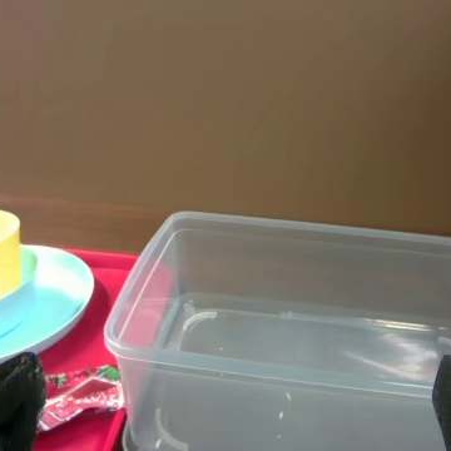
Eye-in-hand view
Prompt: in the picture, is the red tray at 90,432 down or up relative to the light blue plate at 63,277?
A: up
B: down
Response: B

Prompt: Does sliding the light blue plate at 63,277 across to the red tray at 90,432 bring it closer to the camera or take it farther from the camera?
A: farther
B: closer
Response: B

Prompt: On which side of the gripper does the light blue plate at 63,277 appear in the picture, right or left?
A: right
B: left
Response: B

Prompt: Horizontally in the image, which side of the gripper is the red tray at 90,432 on?
A: right
B: left
Response: B

